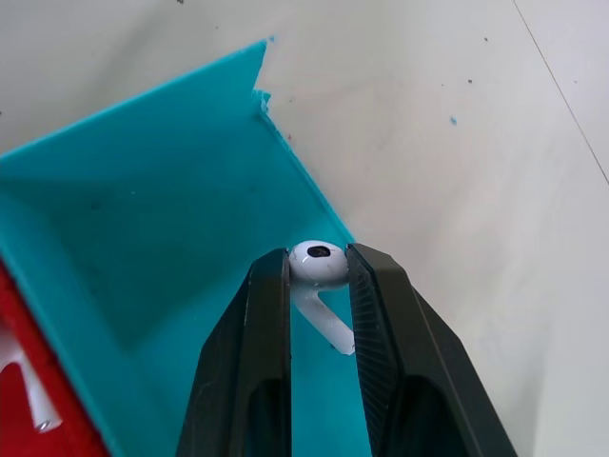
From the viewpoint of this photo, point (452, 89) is 7.6 inches away.
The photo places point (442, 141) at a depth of 7.3 inches.
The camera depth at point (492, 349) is 6.6 inches.
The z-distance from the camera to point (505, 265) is 7.0 inches.
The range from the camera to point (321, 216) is 6.2 inches.
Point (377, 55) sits 7.2 inches from the camera.
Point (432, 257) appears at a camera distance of 6.7 inches.
